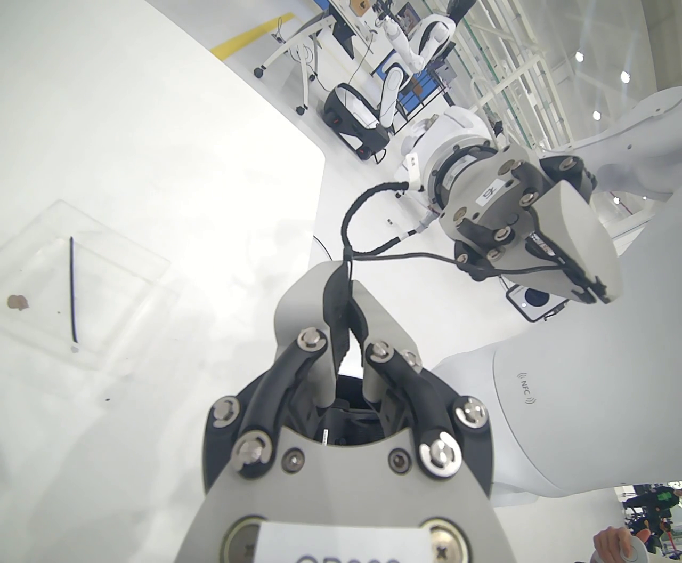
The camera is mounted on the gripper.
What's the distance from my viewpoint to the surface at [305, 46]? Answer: roughly 231 centimeters
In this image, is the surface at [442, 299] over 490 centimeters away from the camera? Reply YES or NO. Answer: NO
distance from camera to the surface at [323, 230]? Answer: roughly 173 centimeters
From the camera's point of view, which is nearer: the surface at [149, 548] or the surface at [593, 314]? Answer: the surface at [149, 548]
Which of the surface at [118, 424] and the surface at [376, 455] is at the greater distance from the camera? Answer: the surface at [118, 424]
